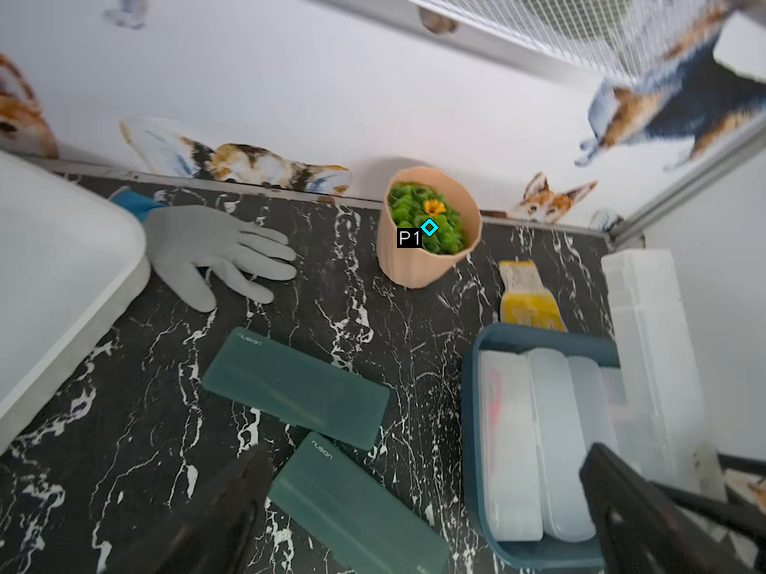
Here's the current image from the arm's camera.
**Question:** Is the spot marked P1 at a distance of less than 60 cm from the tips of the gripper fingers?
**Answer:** yes

